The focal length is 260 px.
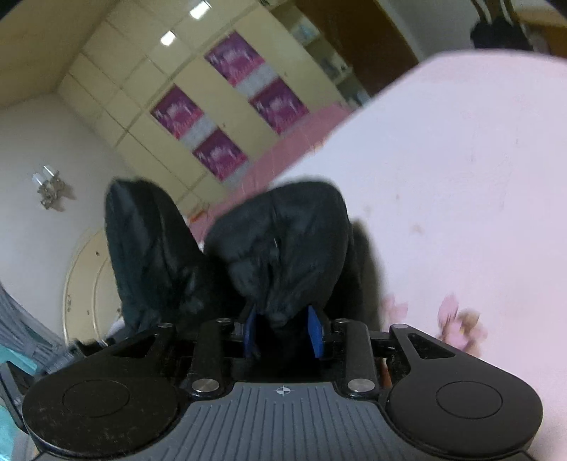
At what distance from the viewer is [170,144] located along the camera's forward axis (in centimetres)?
218.3

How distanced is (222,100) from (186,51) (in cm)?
59.2

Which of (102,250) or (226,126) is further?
(226,126)

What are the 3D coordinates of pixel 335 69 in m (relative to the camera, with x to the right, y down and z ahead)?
(0.493, -1.843, 2.237)

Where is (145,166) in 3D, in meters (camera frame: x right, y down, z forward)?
(-1.386, -0.813, 2.246)

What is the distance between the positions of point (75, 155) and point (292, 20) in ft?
7.817

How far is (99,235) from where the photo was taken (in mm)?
1582

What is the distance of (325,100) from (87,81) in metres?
2.364

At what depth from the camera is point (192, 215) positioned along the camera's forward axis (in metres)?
2.459

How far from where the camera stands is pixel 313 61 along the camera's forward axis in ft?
6.255

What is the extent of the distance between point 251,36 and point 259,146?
1.058m

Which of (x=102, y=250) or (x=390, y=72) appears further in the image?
(x=390, y=72)

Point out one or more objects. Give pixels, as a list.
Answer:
- pale bed sheet (461, 171)

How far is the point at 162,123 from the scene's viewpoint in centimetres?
205.4

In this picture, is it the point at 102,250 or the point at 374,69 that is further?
the point at 374,69

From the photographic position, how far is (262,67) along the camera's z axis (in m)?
1.901

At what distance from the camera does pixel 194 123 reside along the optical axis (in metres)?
2.113

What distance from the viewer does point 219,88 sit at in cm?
196.0
